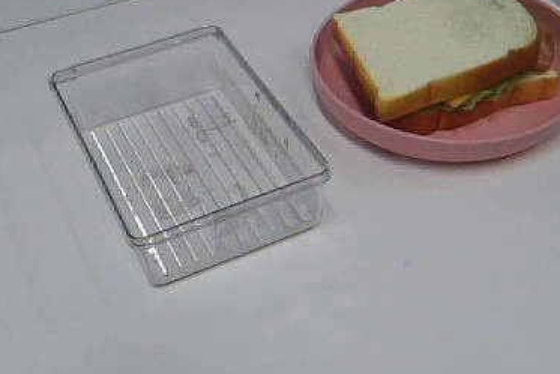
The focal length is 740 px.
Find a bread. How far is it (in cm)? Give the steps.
Location: (536, 86)
Endpoints: (402, 129), (559, 79)
Apparent size = sqrt((559 - 402)**2 + (129 - 79)**2) = 165 px
Real size ~ 12.5 cm
Depth = focal length * real size / apparent size = 740 * 12.5 / 165 = 56.1 cm
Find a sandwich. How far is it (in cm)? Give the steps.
Location: (440, 56)
Endpoints: (355, 82), (539, 30)
Apparent size = sqrt((539 - 355)**2 + (82 - 30)**2) = 191 px
Real size ~ 13.6 cm
Depth = focal length * real size / apparent size = 740 * 13.6 / 191 = 52.7 cm
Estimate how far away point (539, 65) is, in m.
0.555
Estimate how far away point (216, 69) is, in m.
0.579
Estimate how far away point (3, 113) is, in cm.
58.7
